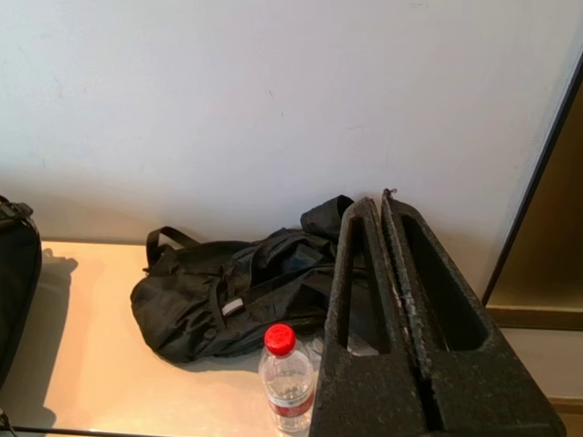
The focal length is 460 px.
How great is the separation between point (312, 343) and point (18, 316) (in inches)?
16.81

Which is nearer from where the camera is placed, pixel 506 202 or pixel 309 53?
pixel 309 53

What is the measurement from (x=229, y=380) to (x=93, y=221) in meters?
0.416

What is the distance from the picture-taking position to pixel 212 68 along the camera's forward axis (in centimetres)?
62.5

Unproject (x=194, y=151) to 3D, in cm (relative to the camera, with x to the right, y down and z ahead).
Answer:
(-15.3, -10.5, 73.2)

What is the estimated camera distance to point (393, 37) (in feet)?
1.854

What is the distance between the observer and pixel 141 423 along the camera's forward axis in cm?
65.7

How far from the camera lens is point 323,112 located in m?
0.653

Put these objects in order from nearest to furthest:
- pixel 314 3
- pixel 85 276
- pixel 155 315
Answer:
1. pixel 314 3
2. pixel 155 315
3. pixel 85 276

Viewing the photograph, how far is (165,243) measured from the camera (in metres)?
0.839

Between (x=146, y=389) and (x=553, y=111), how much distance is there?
711mm

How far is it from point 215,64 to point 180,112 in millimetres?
100

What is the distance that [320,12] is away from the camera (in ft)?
1.817

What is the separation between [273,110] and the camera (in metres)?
0.661

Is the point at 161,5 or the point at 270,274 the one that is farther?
the point at 270,274

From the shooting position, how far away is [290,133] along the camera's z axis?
68.5 centimetres

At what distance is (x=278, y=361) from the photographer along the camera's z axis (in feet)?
1.632

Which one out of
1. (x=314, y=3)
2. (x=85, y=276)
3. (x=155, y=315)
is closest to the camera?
(x=314, y=3)

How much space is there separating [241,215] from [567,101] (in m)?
0.535

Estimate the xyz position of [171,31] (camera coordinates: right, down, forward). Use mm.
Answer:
(-152, -237, 595)

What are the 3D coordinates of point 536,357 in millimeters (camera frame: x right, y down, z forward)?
(625, 355, 1116)

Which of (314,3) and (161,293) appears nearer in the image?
(314,3)

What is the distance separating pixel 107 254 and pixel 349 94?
561 millimetres
